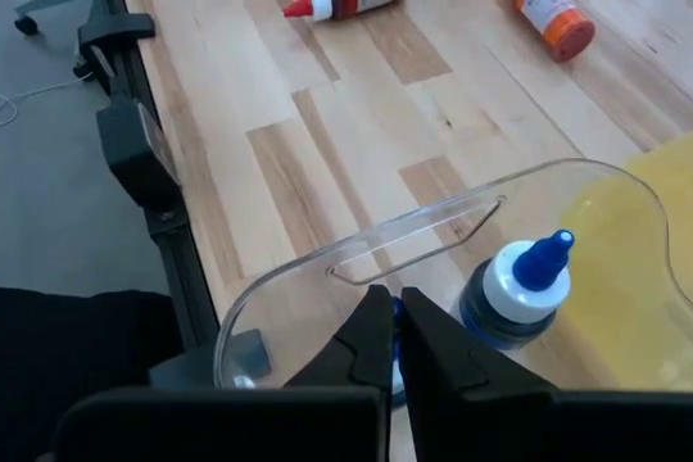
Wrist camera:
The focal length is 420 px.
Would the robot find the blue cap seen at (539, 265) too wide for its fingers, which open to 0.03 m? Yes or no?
No.
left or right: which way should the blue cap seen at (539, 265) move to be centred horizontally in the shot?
Left.
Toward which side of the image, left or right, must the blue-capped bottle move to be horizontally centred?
Left.
